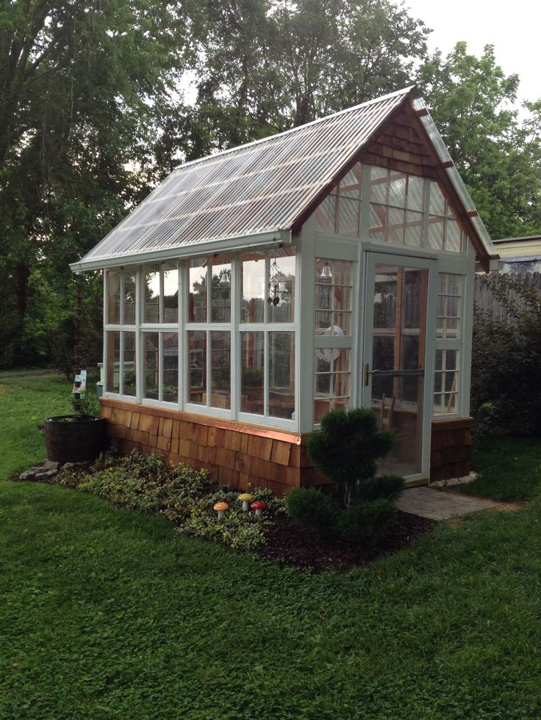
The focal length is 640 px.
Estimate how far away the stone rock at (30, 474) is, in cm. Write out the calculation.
Endpoints: (17, 477), (46, 471)
Physical size ≈ 34.5 cm
Apparent size = √((46 − 17)² + (477 − 471)²) = 30 px
Depth = focal length × physical size / apparent size = 640 × 34.5 / 30 = 736.0 cm
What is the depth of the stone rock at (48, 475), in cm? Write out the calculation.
Endpoints: (35, 473), (56, 475)
Physical size ≈ 24.1 cm
Apparent size = √((56 − 35)² + (475 − 473)²) = 21 px
Depth = focal length × physical size / apparent size = 640 × 24.1 / 21 = 734.5 cm
